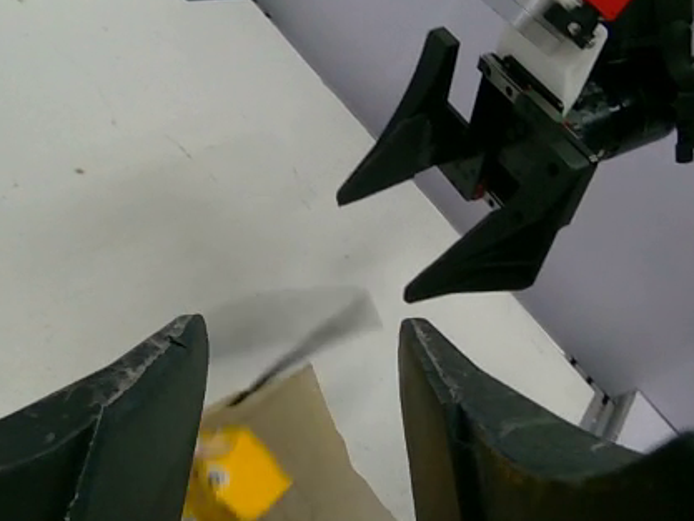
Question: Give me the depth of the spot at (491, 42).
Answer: 30.4 inches

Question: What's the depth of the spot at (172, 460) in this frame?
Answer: 4.6 inches

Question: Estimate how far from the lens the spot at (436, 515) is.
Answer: 3.8 inches

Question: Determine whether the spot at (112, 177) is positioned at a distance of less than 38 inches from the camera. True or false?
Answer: true

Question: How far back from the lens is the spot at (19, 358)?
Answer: 16.6 inches

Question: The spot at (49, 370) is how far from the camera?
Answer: 16.8 inches

